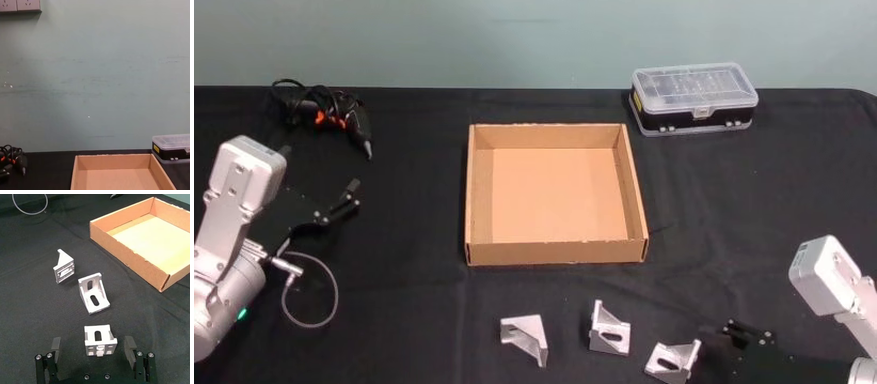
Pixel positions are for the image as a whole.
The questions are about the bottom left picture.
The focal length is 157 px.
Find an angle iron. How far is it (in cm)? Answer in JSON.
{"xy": [101, 341], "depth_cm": 16.9}
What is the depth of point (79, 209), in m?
0.453
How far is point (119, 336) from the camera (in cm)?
21.5
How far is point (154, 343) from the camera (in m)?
0.207
